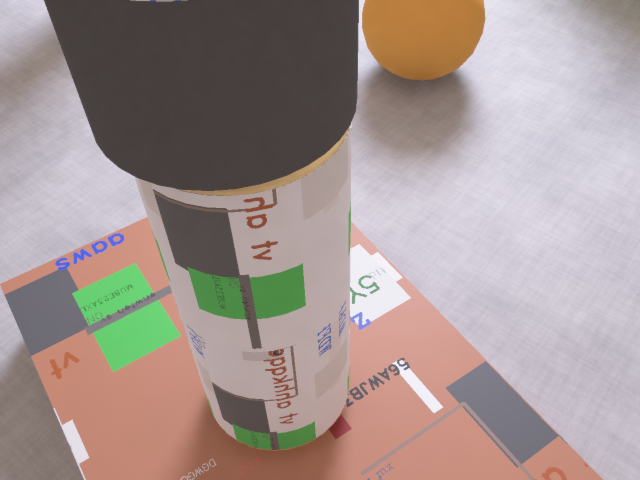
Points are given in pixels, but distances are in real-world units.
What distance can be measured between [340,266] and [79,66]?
8.4cm

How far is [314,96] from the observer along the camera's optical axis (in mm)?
123

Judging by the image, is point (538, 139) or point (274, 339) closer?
point (274, 339)

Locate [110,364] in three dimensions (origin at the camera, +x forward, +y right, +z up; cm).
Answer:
(25.9, -8.3, -4.9)

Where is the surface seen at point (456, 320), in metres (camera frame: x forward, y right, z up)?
(0.307, 0.064, -0.038)

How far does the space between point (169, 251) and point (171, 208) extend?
0.064 feet

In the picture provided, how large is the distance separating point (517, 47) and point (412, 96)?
9.4 cm

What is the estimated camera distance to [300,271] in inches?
6.29

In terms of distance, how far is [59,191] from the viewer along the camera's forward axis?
0.373 meters

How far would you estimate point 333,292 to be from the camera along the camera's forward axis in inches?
7.02

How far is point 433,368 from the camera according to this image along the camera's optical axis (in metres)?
0.253

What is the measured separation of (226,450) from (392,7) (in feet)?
0.891

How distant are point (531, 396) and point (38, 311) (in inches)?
8.36

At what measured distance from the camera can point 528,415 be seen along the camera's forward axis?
0.239 meters

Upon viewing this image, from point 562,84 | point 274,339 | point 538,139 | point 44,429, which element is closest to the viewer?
point 274,339

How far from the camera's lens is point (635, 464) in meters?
0.259

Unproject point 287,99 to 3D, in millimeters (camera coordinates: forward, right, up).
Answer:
(119, -6, 25)

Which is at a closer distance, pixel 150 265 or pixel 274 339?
pixel 274 339

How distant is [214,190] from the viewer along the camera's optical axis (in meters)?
0.129

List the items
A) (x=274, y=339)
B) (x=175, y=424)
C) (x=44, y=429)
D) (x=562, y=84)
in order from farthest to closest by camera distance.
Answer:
(x=562, y=84)
(x=44, y=429)
(x=175, y=424)
(x=274, y=339)

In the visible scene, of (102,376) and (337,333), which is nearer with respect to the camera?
(337,333)

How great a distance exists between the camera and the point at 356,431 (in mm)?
237

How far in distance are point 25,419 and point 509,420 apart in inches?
7.84
